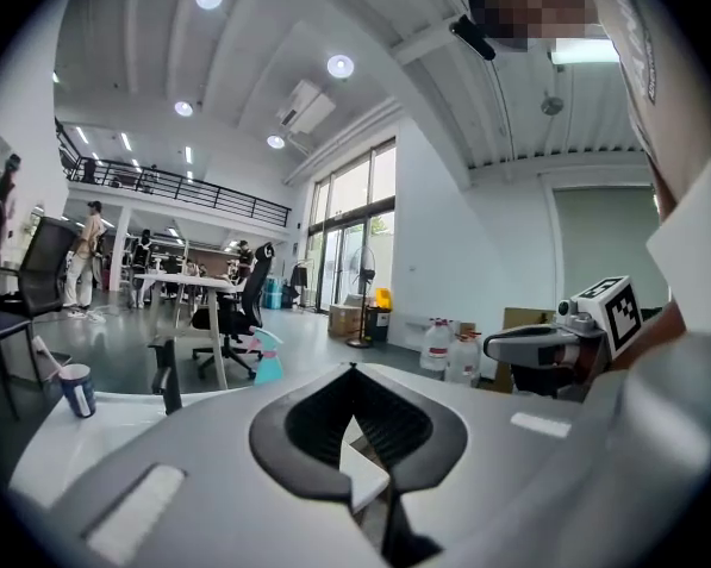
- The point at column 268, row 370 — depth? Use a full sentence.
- The estimated depth of the point at column 268, row 370 from the camera is 0.39 meters.
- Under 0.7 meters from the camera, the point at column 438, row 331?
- Nope.
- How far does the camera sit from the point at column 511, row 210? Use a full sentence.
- The distance from the camera to the point at column 511, row 210 is 1.77 meters.
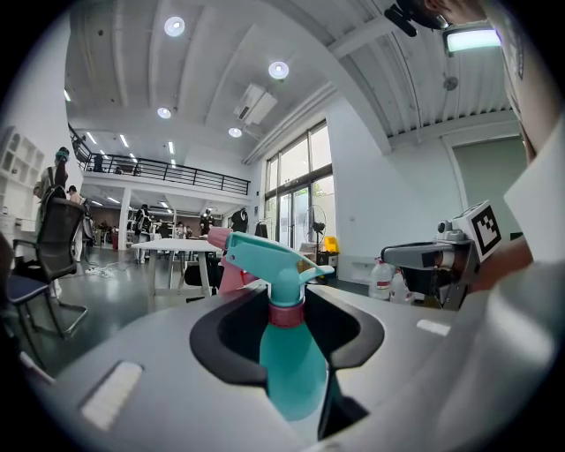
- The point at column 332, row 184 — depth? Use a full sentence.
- The estimated depth of the point at column 332, row 184 from the camera is 3.23 meters.
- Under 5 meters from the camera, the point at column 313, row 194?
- Yep.
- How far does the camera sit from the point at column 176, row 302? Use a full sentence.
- The distance from the camera to the point at column 176, row 302 is 1.18 meters.
